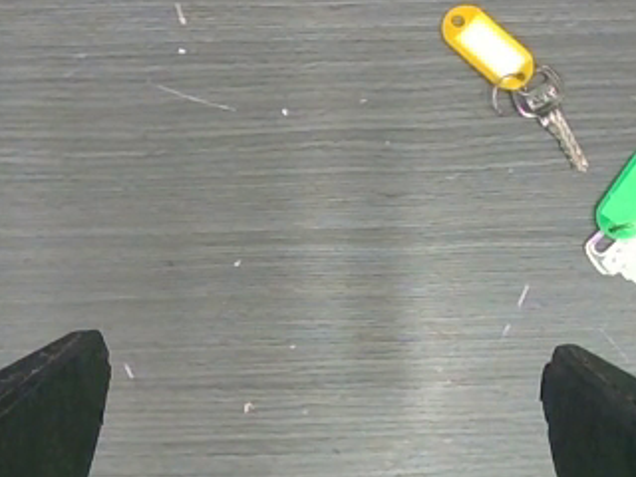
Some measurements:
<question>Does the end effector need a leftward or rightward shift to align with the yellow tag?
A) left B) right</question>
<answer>B</answer>
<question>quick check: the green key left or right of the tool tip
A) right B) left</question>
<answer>A</answer>
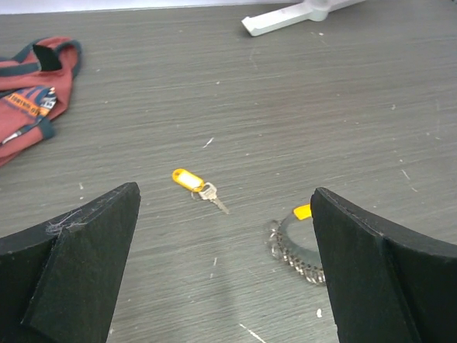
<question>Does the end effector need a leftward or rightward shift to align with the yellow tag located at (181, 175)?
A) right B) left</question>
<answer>B</answer>
